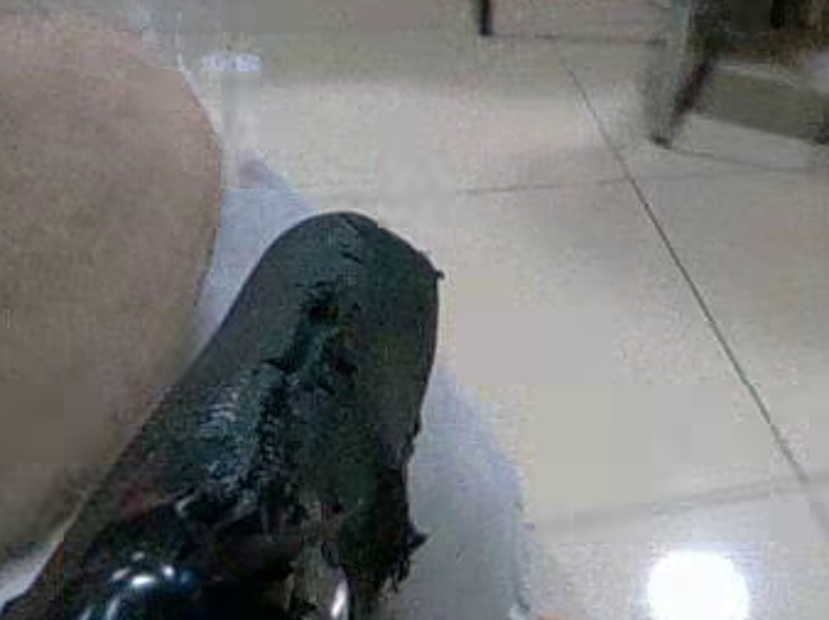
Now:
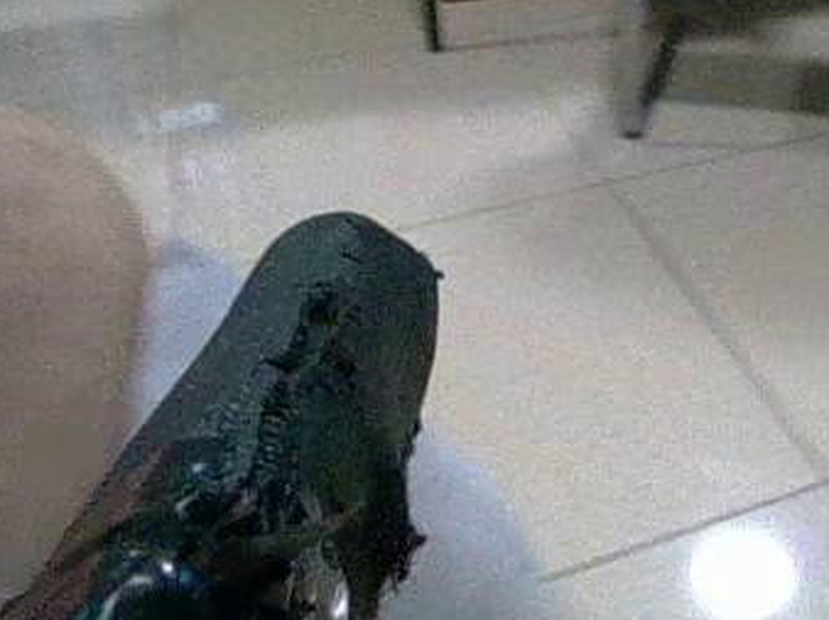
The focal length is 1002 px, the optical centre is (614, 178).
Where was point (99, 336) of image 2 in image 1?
[180, 230]
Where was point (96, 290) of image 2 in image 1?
[180, 191]
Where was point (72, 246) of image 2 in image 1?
[161, 150]
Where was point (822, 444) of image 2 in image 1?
[798, 445]
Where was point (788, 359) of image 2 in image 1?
[780, 366]
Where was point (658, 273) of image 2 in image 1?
[669, 270]
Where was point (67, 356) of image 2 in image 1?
[152, 242]
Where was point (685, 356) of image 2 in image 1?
[684, 350]
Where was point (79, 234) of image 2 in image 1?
[168, 140]
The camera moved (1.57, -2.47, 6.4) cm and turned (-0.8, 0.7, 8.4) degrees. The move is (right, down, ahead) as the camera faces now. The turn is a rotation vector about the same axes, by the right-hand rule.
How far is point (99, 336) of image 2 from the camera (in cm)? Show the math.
Match in image 1: (180, 230)
Lens distortion: small
Without the rotation = (180, 230) rotated by (0.8, -0.7, -8.4) degrees = (177, 280)
Parallax in x = 177 - 99 = 78 px
Pixels from centre = 177 - 614 = -437 px
Depth = (focal length × move right - pixels from centre × move ahead) / parallax = (1002 × 1.57 - (-437) × 6.4) / 78 = (1573.14 - (-2796.8)) / 78 = 4369.94 / 78 = 56.0 cm
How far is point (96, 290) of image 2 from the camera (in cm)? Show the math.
Match in image 1: (180, 191)
Lens distortion: small
Without the rotation = (180, 191) rotated by (0.8, -0.7, -8.4) degrees = (171, 242)
Parallax in x = 171 - 96 = 75 px
Pixels from centre = 171 - 614 = -443 px
Depth = (focal length × move right - pixels from centre × move ahead) / parallax = (1002 × 1.57 - (-443) × 6.4) / 75 = (1573.14 - (-2835.2)) / 75 = 4408.34 / 75 = 58.8 cm
